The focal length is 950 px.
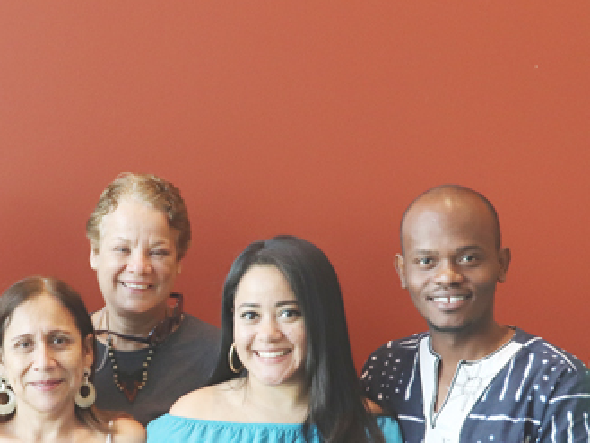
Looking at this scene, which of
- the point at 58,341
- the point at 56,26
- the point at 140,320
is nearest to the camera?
the point at 58,341

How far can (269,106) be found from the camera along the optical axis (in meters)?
2.62

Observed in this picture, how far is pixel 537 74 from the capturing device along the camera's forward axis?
2685mm

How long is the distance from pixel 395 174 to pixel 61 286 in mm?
1103

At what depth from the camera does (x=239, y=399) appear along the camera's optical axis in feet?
6.06

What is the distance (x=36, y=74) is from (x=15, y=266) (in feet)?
1.72

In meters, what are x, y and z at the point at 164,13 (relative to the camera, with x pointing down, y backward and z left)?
(-0.55, -2.61, 0.36)

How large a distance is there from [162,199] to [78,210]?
1.48 feet

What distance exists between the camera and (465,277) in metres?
1.86

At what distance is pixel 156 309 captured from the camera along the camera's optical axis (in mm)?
2222

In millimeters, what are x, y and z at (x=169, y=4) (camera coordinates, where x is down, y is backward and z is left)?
(-576, -2614, 342)

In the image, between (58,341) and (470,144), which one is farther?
(470,144)

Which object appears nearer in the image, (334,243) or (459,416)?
(459,416)

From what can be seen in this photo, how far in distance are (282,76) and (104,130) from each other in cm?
49

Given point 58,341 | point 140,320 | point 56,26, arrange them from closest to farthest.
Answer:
point 58,341, point 140,320, point 56,26

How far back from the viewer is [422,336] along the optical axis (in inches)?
80.0

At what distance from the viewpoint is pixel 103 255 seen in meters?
2.19

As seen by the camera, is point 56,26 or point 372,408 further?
point 56,26

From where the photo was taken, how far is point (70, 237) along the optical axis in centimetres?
256

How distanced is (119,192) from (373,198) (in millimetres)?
734

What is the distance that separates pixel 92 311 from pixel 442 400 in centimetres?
101

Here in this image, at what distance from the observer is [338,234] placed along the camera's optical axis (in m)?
2.61

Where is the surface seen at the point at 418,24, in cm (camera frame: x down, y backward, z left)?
(-51, -267, -31)
